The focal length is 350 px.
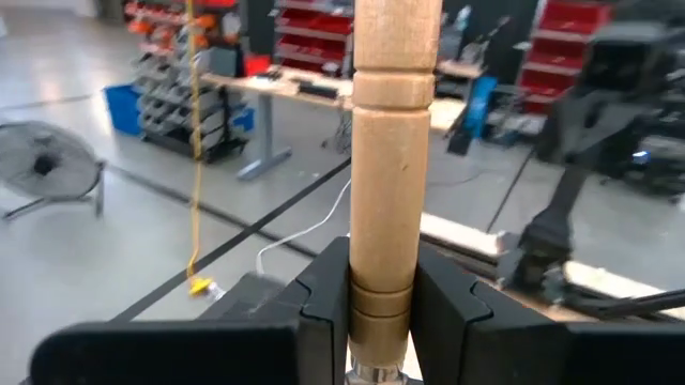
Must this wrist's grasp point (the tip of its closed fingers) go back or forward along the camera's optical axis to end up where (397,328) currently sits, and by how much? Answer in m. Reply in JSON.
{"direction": "back", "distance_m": 0.023}

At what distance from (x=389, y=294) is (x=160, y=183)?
2983 mm

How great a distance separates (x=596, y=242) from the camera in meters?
2.521

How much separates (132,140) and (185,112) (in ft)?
2.576

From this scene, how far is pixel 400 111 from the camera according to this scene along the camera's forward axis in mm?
69

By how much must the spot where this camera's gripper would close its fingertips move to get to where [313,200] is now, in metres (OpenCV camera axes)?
(-0.260, 0.019, 2.581)

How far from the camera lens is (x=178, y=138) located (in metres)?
3.127

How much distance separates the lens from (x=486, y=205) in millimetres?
2823

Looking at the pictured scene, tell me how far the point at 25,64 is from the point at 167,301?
5.047m

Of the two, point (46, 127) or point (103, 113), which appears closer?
point (46, 127)

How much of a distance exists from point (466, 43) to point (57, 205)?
444.4 centimetres

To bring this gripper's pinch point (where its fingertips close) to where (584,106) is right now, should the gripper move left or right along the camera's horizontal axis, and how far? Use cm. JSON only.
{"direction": "right", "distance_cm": 19.7}

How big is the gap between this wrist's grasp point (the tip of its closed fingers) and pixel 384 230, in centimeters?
3.5

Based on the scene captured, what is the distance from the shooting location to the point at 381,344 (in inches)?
3.41

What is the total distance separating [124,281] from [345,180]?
5.867 feet

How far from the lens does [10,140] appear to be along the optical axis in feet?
6.708

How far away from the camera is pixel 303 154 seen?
341.9cm

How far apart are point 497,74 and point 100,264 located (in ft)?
14.070

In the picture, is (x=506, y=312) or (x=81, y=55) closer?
(x=506, y=312)

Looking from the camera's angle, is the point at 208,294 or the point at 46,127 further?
the point at 46,127

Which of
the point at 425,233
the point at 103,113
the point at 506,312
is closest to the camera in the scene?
the point at 506,312

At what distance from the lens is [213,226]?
89.80 inches

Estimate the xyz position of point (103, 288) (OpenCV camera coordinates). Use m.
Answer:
(-1.226, 0.470, 1.737)

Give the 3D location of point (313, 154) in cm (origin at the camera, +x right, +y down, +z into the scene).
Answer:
(-32.0, -40.6, 343.8)

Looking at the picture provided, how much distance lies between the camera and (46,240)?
2005 millimetres

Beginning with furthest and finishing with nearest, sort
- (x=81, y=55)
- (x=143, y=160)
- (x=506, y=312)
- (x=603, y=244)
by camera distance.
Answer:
(x=81, y=55) → (x=143, y=160) → (x=603, y=244) → (x=506, y=312)

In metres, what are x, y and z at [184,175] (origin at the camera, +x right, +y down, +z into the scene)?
(-1.314, -0.161, 2.822)
